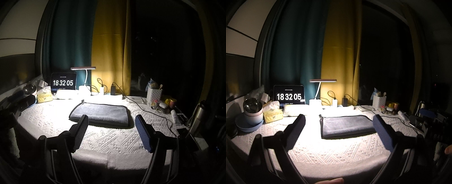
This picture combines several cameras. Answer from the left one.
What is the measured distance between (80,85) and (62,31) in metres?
0.514

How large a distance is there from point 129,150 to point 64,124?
0.301 m

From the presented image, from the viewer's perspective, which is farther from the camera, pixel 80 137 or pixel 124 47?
pixel 124 47

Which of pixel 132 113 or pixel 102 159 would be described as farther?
pixel 132 113

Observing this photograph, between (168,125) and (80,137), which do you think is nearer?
(80,137)

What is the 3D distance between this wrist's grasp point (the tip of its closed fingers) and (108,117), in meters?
0.282

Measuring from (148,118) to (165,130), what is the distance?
121 millimetres

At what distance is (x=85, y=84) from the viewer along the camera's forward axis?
0.682 m

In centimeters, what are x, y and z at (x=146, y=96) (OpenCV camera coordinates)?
(30.2, 3.0, 73.6)

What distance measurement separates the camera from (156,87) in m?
0.606

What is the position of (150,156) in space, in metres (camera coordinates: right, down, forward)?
(0.137, 0.224, 0.229)

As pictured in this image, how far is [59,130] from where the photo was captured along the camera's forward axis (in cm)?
30.2

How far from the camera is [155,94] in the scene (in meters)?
0.596

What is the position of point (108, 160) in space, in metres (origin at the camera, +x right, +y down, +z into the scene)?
(-0.014, 0.211, 0.213)

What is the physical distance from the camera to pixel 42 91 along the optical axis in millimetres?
461

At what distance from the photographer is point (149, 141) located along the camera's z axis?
0.216 feet

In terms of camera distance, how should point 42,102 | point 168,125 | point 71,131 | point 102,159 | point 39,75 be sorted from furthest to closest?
point 39,75 > point 42,102 > point 168,125 > point 102,159 > point 71,131

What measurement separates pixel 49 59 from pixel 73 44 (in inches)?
10.48

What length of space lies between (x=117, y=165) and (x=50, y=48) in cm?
91.4

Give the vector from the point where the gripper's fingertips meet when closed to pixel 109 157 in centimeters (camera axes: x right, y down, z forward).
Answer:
(-1.1, 16.9, 9.9)

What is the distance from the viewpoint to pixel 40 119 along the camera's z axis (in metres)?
0.325

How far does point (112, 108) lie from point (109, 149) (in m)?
0.273

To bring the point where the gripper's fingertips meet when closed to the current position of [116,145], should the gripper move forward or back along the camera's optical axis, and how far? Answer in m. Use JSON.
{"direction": "forward", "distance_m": 0.151}

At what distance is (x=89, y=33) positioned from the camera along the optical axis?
1.837 ft

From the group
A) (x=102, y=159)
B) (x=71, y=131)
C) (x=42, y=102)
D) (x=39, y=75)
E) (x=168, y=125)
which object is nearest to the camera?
(x=71, y=131)

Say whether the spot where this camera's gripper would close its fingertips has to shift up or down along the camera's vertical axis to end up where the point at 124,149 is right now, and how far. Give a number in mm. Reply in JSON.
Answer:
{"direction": "down", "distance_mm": 162}

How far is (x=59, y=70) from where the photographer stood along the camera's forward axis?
0.641 m
